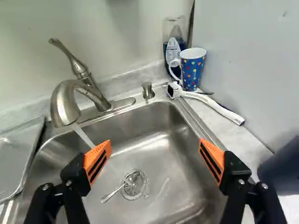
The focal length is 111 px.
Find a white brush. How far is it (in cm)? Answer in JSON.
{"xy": [210, 101], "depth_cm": 38.3}
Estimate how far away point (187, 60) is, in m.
0.368
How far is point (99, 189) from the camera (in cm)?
46.1
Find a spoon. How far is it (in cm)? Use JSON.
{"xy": [113, 193], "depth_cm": 45.1}
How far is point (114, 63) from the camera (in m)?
0.456
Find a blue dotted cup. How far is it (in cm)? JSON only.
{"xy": [192, 72], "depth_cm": 39.4}
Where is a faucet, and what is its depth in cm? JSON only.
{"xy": [65, 105], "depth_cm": 20.4}
